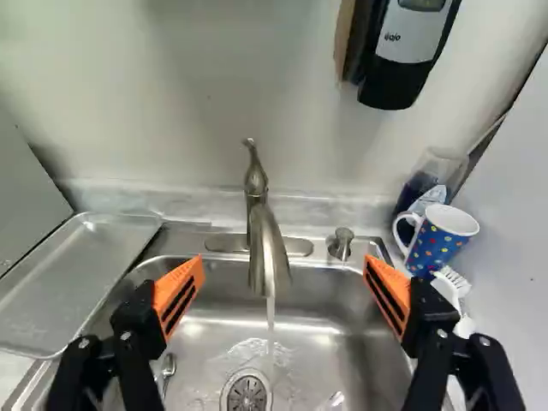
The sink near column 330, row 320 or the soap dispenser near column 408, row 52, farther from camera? sink
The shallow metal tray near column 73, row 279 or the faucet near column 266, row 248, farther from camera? shallow metal tray
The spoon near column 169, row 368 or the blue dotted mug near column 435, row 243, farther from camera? spoon
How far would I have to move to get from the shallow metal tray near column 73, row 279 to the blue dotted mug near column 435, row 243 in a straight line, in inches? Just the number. 28
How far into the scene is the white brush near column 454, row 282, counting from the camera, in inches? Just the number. 15
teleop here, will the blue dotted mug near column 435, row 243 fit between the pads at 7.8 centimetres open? nope
